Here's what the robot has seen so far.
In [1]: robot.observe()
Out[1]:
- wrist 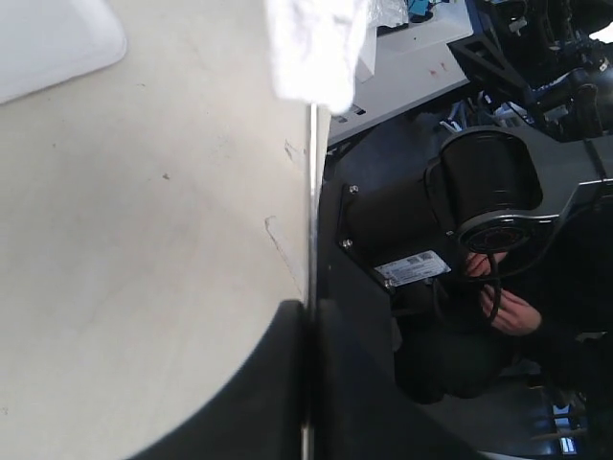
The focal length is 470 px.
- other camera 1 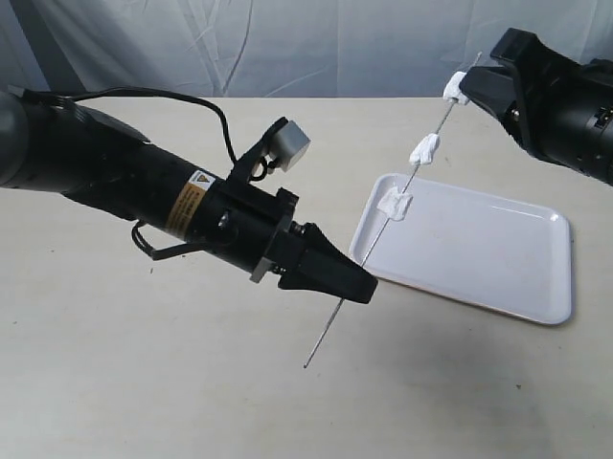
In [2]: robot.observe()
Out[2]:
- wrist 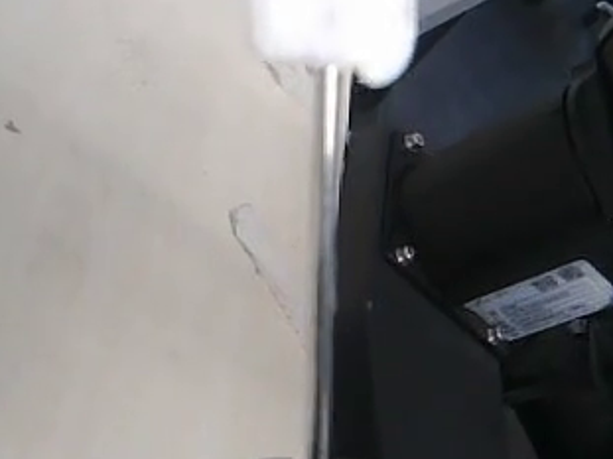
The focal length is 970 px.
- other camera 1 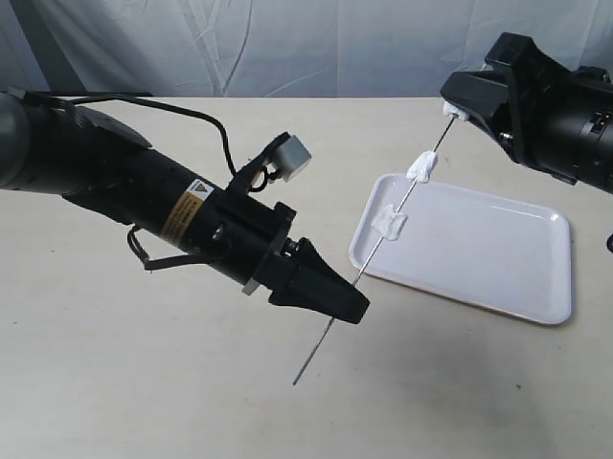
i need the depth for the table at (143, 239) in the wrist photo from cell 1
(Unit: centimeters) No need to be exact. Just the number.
29
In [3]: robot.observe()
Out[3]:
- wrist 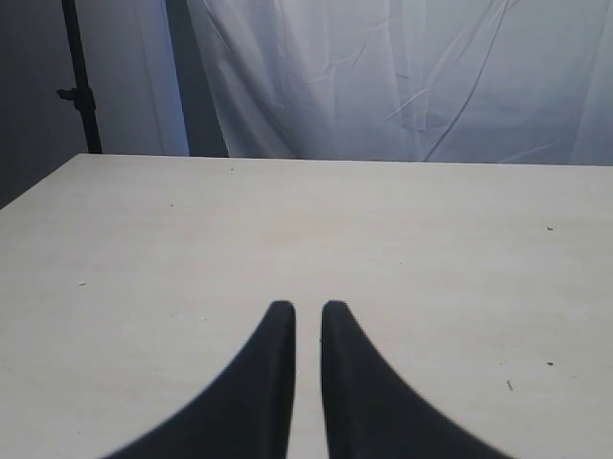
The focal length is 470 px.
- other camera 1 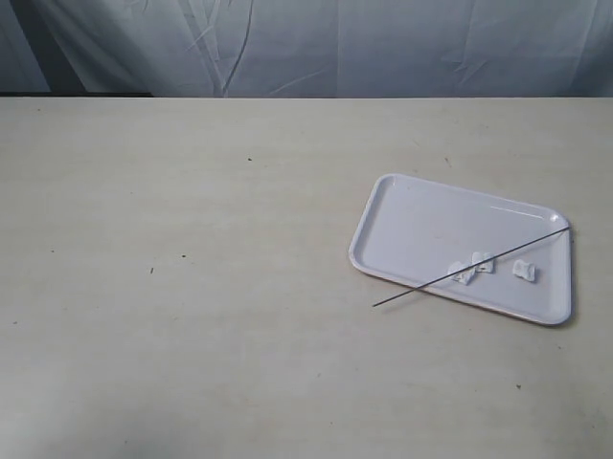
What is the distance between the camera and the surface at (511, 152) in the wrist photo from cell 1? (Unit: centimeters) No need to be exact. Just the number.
38
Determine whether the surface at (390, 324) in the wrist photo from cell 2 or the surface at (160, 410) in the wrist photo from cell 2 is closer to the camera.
surface at (160, 410) in the wrist photo from cell 2
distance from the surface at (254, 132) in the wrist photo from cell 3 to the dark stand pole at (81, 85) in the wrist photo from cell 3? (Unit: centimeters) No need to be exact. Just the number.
28
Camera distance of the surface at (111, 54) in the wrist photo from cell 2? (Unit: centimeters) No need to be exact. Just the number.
36
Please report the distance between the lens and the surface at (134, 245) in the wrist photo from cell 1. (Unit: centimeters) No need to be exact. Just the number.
28
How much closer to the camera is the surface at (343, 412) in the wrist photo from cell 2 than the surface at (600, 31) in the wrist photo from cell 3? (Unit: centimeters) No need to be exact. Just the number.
30
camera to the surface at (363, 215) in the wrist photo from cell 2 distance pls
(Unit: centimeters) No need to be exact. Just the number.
42
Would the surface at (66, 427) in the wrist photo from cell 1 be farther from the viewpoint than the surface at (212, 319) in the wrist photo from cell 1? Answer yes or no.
no
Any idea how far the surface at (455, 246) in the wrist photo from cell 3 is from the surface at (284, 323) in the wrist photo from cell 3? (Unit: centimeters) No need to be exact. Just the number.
41
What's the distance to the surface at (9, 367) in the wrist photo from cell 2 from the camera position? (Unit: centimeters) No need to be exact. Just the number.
27
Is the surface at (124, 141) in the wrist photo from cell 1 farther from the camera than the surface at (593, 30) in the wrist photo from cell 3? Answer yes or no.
no
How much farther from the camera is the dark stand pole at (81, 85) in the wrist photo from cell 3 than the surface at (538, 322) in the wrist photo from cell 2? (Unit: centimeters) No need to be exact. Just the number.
27
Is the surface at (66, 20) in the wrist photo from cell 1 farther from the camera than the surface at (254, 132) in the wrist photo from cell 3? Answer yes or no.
no
